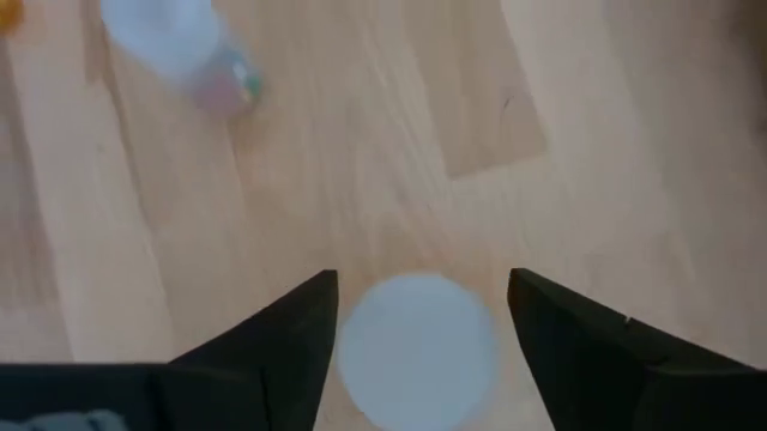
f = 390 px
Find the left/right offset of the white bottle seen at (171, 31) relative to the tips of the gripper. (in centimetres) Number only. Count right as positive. -7.9
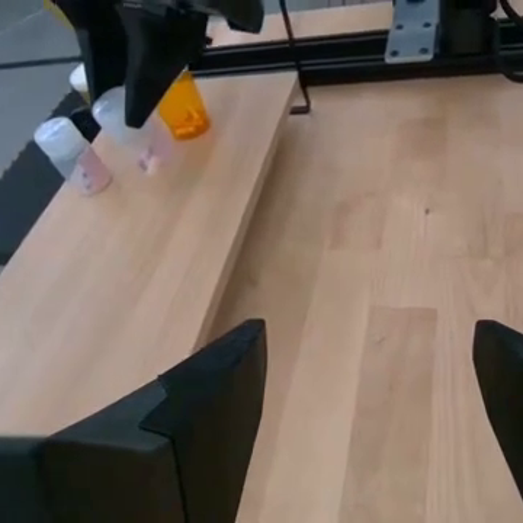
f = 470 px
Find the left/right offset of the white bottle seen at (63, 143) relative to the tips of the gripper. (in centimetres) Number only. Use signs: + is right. -22.2
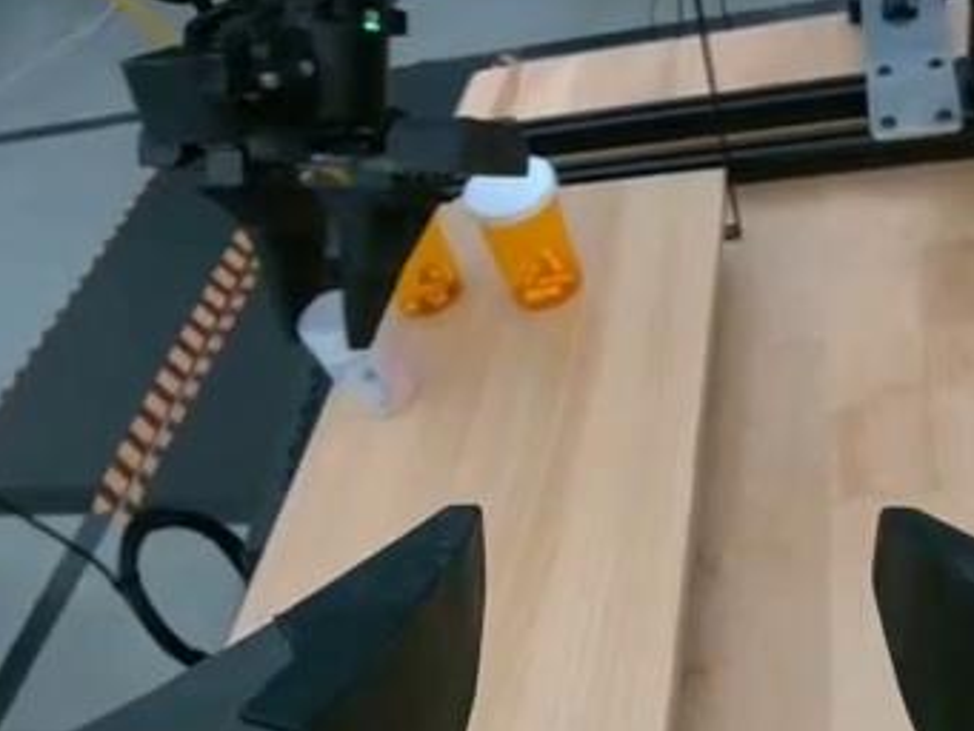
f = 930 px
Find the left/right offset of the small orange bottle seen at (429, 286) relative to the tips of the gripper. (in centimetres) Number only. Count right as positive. -9.8
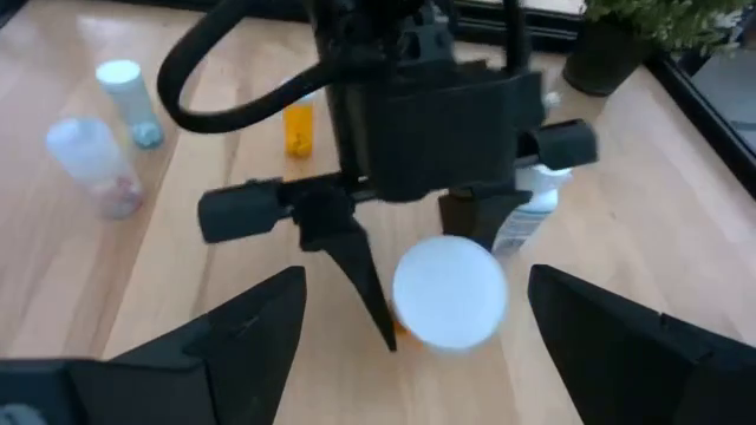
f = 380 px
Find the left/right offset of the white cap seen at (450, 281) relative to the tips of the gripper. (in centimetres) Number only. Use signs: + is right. +1.7
